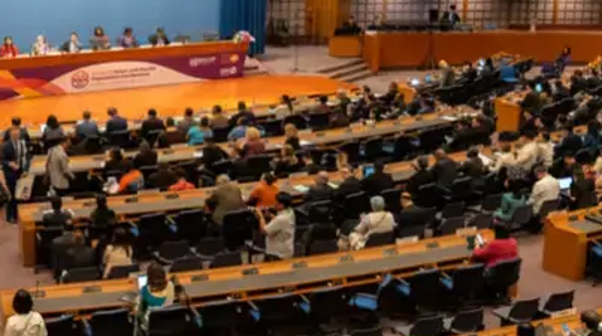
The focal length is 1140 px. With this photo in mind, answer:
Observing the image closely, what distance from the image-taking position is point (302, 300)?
485 inches

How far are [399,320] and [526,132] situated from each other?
26.1 feet

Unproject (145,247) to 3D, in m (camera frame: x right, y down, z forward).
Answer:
(-2.05, 1.05, 14.91)

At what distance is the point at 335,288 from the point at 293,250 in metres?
1.98

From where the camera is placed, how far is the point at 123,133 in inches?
751

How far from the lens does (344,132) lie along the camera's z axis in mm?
20021

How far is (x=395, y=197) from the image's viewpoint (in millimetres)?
15738

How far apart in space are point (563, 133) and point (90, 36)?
45.8 ft

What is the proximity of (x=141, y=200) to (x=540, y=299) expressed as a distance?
5.27 meters

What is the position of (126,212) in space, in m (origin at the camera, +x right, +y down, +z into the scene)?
(-2.28, 0.58, 14.74)

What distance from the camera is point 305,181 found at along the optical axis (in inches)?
645

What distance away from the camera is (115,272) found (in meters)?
12.5

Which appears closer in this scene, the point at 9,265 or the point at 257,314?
the point at 257,314

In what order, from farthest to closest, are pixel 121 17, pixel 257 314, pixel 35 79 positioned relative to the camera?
1. pixel 121 17
2. pixel 35 79
3. pixel 257 314

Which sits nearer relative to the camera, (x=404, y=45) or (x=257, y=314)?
(x=257, y=314)

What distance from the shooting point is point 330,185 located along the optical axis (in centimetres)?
1590

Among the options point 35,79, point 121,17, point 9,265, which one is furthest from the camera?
point 121,17

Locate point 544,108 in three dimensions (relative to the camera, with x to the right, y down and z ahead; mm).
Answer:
(4660, -1146, 22914)

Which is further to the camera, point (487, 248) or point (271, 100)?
point (271, 100)

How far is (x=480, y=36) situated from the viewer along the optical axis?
33.2m

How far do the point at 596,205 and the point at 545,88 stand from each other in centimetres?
790

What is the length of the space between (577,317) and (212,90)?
16.2 metres

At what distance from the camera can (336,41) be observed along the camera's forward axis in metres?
32.5
